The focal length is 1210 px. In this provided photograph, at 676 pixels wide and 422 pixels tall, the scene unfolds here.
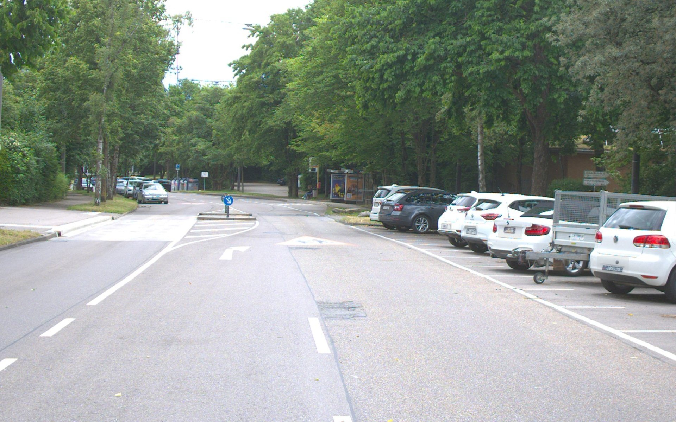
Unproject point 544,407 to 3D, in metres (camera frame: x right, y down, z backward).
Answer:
(1.47, 1.41, -8.53)

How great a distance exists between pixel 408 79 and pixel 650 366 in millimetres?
28970

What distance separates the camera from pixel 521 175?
79308 millimetres

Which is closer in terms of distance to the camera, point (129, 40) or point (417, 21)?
point (417, 21)

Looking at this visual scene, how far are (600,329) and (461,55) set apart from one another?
2421 cm

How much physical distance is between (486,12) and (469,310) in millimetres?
23218

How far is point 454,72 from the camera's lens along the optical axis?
40.9 meters

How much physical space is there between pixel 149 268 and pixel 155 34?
43057 millimetres

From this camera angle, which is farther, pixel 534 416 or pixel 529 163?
pixel 529 163

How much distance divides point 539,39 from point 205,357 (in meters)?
26.9

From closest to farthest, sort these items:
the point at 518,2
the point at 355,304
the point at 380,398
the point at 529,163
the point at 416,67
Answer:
the point at 380,398
the point at 355,304
the point at 416,67
the point at 518,2
the point at 529,163

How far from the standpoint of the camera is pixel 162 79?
60.3 m

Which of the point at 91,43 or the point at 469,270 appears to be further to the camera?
the point at 91,43

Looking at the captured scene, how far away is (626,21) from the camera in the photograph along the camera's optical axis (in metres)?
26.2

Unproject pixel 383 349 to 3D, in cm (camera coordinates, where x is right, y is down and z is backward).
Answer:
(46, 135, -1149)

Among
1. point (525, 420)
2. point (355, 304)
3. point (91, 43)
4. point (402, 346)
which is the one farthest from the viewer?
point (91, 43)

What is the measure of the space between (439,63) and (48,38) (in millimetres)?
12802

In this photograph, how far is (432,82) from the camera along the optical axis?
37535mm

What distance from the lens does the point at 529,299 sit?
17.1 m

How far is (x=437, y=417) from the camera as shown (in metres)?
8.06

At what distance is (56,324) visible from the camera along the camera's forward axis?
12.9m

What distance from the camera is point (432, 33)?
38375 millimetres

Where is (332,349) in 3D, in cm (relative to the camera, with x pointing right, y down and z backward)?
(-3, 133, -1136)
